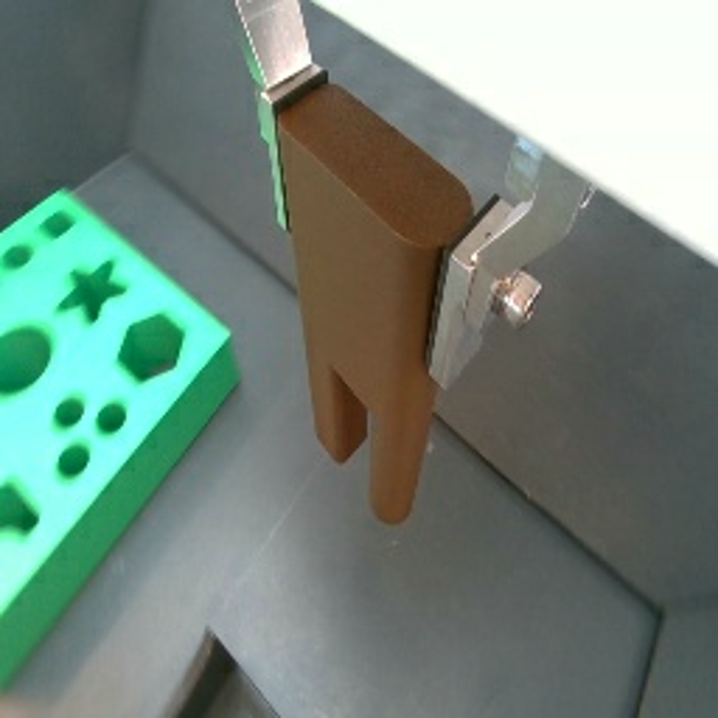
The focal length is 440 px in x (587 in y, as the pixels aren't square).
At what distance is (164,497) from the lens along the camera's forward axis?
34.2 cm

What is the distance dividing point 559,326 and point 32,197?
1.749 feet

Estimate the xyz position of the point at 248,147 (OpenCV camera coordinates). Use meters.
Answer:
(-0.105, -0.163, 0.447)

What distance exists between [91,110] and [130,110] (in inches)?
1.73

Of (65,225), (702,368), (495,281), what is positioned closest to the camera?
(495,281)

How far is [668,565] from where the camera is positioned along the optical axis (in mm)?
305

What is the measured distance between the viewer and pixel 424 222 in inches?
4.24

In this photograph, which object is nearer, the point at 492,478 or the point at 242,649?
the point at 242,649

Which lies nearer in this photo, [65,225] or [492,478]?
[492,478]

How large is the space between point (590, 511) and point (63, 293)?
44.2cm

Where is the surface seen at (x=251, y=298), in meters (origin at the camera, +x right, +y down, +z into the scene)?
(-0.099, -0.045, 0.436)

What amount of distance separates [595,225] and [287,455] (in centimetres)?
26.8

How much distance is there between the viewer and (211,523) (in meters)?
0.335

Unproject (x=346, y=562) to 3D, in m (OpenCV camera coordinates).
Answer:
(-0.003, 0.114, 0.326)

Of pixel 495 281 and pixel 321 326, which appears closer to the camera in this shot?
pixel 495 281

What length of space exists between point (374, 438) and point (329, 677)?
0.577 ft

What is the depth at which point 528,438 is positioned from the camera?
342 mm

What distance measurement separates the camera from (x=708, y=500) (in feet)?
0.959

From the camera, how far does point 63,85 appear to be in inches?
18.19

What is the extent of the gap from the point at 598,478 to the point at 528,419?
5.8 centimetres

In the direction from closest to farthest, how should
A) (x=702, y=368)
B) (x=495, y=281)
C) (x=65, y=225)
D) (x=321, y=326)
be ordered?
(x=495, y=281) < (x=321, y=326) < (x=702, y=368) < (x=65, y=225)

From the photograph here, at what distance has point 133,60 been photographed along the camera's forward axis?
50.6 cm

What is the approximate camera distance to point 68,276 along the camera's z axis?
1.223 feet
